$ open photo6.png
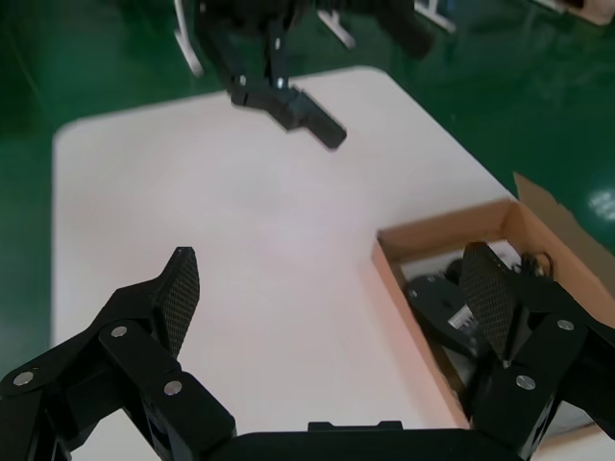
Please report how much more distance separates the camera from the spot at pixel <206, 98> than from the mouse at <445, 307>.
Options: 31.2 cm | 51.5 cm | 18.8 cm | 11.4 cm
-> 31.2 cm
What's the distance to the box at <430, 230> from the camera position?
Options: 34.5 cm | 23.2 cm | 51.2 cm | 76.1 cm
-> 51.2 cm
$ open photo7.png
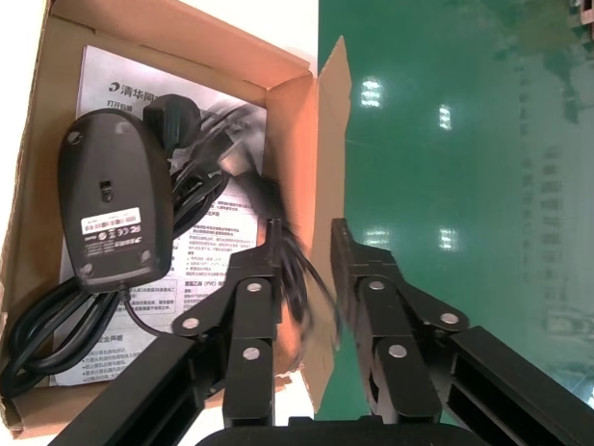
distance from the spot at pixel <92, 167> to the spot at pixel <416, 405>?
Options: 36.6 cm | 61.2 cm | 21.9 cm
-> 21.9 cm
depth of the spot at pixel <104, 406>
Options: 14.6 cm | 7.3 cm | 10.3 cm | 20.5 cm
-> 7.3 cm
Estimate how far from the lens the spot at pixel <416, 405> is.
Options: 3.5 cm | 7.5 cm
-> 7.5 cm
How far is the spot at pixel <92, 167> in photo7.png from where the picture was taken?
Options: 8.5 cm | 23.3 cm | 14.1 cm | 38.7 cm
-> 23.3 cm
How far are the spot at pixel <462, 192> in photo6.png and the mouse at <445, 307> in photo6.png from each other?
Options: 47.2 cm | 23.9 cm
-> 23.9 cm
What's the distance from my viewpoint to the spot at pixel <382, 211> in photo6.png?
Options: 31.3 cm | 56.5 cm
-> 56.5 cm
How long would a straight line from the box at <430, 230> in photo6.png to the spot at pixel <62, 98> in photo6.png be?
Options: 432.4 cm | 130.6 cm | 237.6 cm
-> 237.6 cm
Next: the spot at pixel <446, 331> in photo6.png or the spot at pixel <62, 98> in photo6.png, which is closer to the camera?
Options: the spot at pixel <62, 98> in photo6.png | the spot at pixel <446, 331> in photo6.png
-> the spot at pixel <446, 331> in photo6.png
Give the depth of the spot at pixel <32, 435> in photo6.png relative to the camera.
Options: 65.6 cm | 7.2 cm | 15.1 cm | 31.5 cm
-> 7.2 cm
